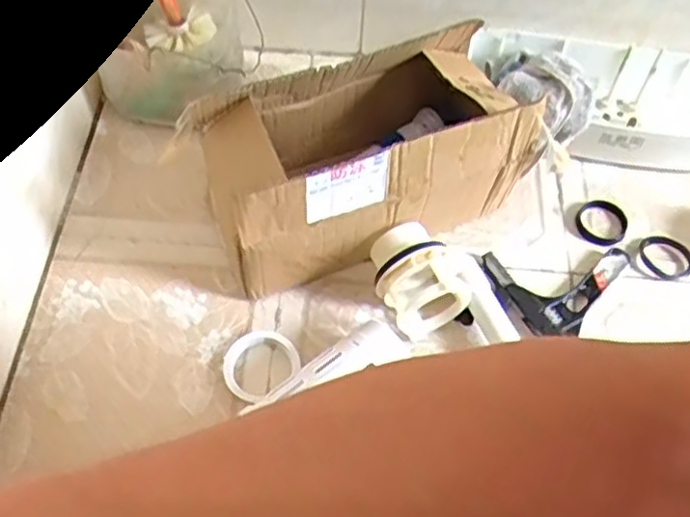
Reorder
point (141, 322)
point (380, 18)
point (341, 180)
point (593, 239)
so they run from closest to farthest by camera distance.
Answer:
point (341, 180) < point (141, 322) < point (593, 239) < point (380, 18)

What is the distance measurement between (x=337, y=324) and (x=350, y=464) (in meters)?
0.519

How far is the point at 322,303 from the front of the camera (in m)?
0.727

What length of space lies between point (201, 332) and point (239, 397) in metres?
0.080

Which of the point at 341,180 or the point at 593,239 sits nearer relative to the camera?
the point at 341,180

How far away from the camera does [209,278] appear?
0.735 meters

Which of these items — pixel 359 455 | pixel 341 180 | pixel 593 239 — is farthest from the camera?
pixel 593 239

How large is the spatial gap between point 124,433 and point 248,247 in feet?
0.671

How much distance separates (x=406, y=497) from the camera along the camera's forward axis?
0.637ft

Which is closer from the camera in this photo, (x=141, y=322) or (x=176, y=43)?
(x=141, y=322)

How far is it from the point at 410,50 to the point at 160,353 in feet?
1.240

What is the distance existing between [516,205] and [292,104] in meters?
0.275

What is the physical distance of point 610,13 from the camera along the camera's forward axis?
849mm

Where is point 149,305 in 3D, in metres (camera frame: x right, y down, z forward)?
(-0.194, 0.046, 0.711)

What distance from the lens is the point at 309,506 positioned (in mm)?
187

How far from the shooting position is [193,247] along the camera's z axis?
2.466 feet

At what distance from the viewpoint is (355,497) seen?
19.1 centimetres

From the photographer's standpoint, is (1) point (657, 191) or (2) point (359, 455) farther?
(1) point (657, 191)

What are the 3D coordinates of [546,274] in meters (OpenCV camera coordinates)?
(0.213, 0.017, 0.757)

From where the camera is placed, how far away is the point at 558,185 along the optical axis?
809 mm

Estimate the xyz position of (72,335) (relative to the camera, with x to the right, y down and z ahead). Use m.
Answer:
(-0.263, 0.074, 0.693)

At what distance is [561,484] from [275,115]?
57.2cm

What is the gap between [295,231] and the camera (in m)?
0.636
